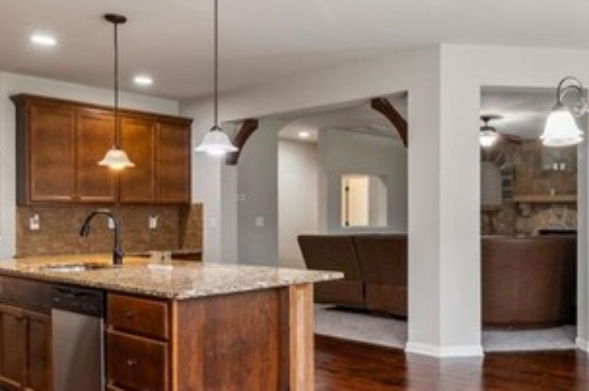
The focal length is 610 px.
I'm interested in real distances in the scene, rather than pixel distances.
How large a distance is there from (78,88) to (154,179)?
1258 millimetres

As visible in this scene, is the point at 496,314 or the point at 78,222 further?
the point at 78,222

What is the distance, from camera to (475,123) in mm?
5094

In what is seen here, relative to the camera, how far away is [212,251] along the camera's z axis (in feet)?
25.4

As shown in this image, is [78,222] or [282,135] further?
[282,135]

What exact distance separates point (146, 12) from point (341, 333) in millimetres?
3472

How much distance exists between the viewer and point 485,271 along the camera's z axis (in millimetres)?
5894

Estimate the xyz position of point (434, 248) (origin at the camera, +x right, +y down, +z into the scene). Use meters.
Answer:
(1.22, 0.45, 5.10)

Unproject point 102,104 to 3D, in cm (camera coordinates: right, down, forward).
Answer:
(-211, -103, 751)

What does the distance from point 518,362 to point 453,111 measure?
2182mm

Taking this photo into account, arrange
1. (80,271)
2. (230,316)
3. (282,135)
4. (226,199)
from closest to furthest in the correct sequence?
(230,316) → (80,271) → (226,199) → (282,135)

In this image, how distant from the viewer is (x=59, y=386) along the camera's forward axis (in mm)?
3541

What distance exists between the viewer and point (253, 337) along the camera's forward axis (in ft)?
9.93

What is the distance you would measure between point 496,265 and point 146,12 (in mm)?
3850

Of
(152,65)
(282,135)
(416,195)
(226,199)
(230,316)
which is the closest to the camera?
(230,316)

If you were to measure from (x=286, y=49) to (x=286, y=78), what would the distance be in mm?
1088

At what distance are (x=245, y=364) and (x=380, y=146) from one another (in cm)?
888

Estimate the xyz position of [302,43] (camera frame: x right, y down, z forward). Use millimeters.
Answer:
(100, -1288, 5309)

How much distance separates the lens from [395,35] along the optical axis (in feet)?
16.3

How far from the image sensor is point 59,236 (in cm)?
726

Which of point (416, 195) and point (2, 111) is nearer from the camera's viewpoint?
point (416, 195)

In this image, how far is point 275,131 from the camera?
8.23 metres

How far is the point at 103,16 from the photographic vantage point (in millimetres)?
4869
